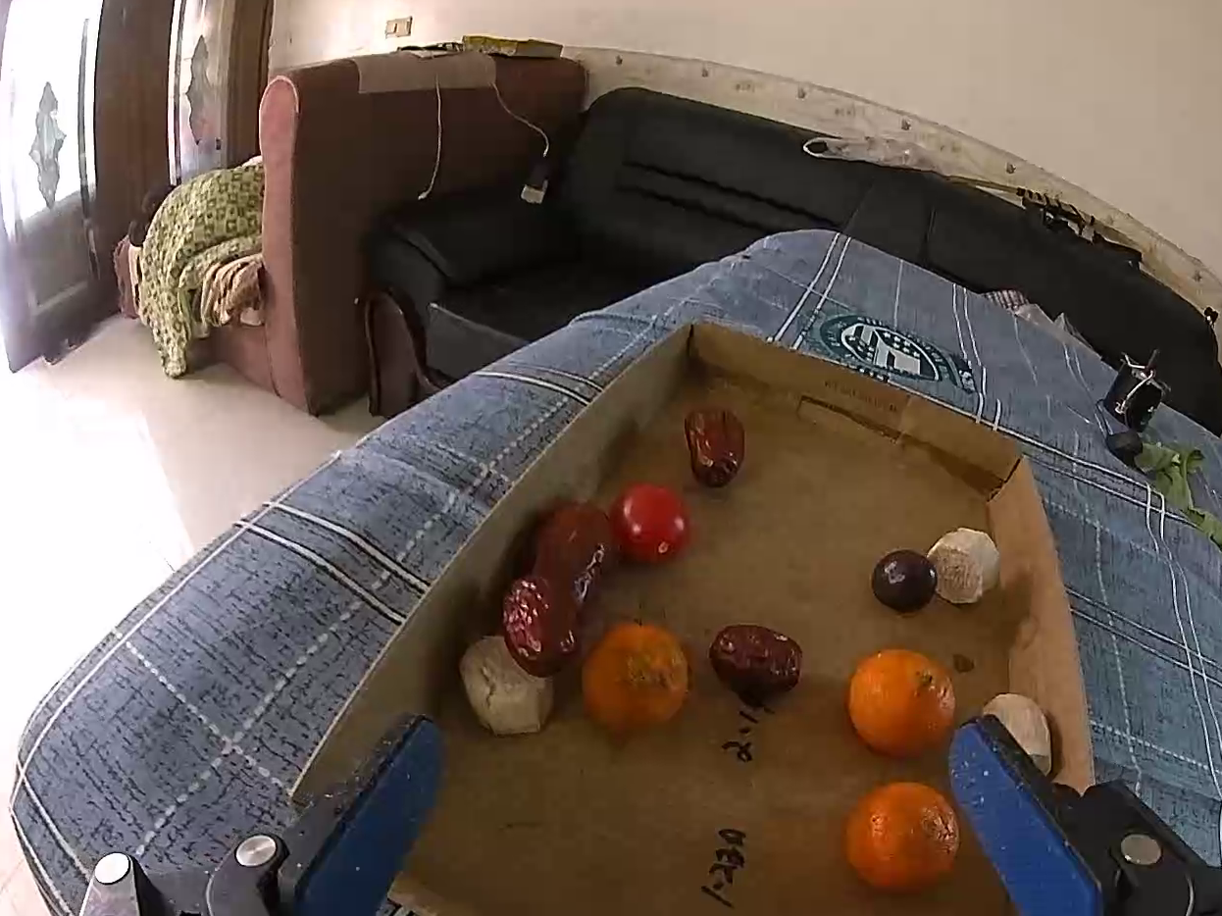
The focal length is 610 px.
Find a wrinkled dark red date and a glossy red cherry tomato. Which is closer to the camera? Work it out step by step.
Wrinkled dark red date: pixel (756, 660), depth ≈ 18.4 cm
Glossy red cherry tomato: pixel (650, 523), depth ≈ 20.9 cm
Depths: 18.4 < 20.9
Closer: wrinkled dark red date
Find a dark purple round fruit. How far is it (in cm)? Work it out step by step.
Location: (903, 580)
Opposite edges: (890, 609), (918, 552)
Apparent span = √((918 − 890)² + (609 − 552)²) = 64 px
Actual span ≈ 2.5 cm
Distance = focal length × actual span / apparent span = 610 × 2.5 / 64 = 23.8 cm
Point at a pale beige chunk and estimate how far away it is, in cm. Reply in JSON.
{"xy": [503, 699], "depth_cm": 15.7}
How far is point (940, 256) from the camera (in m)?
1.178
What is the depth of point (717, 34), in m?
1.252
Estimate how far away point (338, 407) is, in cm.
139.9
